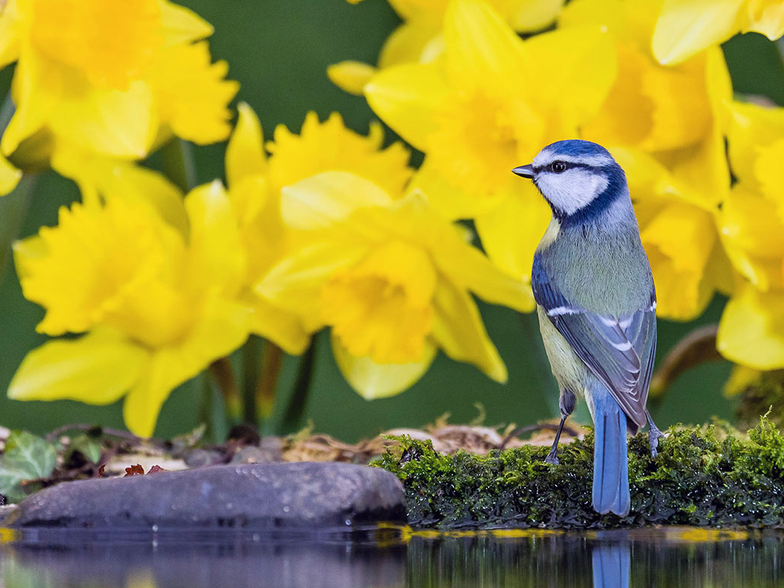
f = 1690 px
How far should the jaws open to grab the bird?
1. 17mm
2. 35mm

2

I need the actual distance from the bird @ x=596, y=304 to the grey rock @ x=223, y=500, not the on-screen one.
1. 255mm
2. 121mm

2

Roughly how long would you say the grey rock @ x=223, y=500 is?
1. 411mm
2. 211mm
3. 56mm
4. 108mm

4

